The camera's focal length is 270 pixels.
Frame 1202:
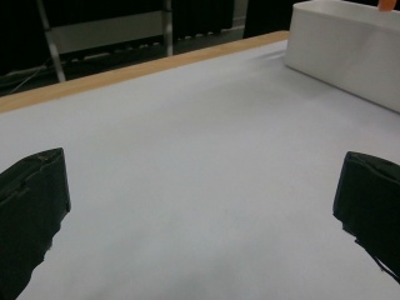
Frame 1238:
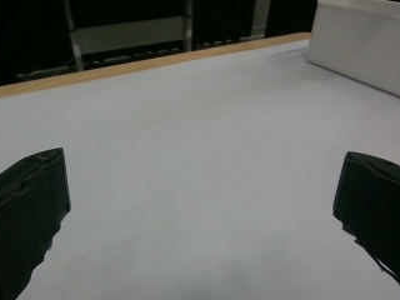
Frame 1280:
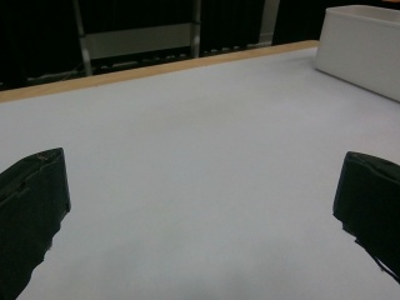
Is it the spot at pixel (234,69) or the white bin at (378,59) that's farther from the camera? the spot at pixel (234,69)
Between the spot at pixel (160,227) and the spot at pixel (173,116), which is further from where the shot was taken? the spot at pixel (173,116)
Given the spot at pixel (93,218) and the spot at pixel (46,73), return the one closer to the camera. the spot at pixel (93,218)
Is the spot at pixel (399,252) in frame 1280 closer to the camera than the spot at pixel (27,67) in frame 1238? yep
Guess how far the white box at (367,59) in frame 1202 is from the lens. 372 millimetres
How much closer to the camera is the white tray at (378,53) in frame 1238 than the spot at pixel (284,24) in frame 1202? 1019 millimetres
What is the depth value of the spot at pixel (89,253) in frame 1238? 178 millimetres
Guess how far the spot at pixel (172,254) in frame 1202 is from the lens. 201 millimetres
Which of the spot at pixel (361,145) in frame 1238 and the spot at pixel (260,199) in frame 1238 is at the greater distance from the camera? the spot at pixel (361,145) in frame 1238
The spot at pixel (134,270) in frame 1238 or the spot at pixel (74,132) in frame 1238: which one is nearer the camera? the spot at pixel (134,270) in frame 1238
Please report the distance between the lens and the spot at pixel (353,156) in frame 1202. 87 millimetres
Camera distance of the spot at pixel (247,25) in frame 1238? 2725 millimetres
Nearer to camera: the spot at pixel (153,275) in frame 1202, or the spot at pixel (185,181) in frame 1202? the spot at pixel (153,275) in frame 1202
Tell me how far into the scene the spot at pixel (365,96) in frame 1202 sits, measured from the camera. 394 millimetres
